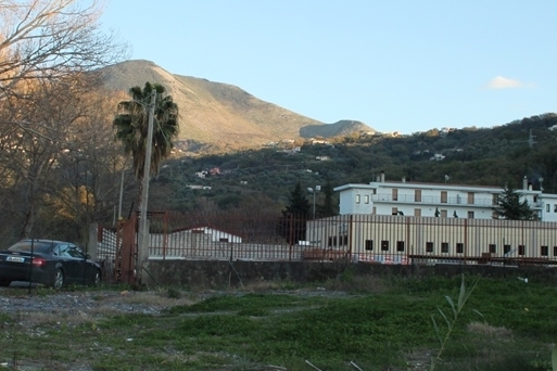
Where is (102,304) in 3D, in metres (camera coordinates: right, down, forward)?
(-3.70, 2.50, 18.76)

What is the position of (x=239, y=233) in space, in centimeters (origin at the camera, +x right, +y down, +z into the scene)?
(-125, 154, 2858)

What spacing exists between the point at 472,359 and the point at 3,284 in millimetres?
17315

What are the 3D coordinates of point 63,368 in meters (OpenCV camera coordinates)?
(-2.25, 1.91, 9.31)

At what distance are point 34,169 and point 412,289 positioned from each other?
3153cm

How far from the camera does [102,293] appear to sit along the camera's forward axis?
2174 cm

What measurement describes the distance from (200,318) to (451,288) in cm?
891

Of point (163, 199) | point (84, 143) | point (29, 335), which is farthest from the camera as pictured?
point (163, 199)

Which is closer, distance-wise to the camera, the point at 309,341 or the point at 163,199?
the point at 309,341

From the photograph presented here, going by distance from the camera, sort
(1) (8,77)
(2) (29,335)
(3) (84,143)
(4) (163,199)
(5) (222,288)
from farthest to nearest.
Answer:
(4) (163,199), (3) (84,143), (1) (8,77), (5) (222,288), (2) (29,335)

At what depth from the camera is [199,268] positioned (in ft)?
90.6

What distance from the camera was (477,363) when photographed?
971cm

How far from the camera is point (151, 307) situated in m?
18.7

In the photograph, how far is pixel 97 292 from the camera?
879 inches

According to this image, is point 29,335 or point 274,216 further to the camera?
point 274,216

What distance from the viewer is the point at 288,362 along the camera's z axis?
32.2 ft

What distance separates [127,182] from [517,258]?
37208 mm

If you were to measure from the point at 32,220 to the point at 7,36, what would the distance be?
61.4 feet

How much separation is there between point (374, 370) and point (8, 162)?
31286 mm

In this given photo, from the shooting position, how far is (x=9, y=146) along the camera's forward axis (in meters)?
40.7

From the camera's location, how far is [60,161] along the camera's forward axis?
5223 cm

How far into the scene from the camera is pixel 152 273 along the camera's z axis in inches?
1062

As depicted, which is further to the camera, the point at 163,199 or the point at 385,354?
the point at 163,199
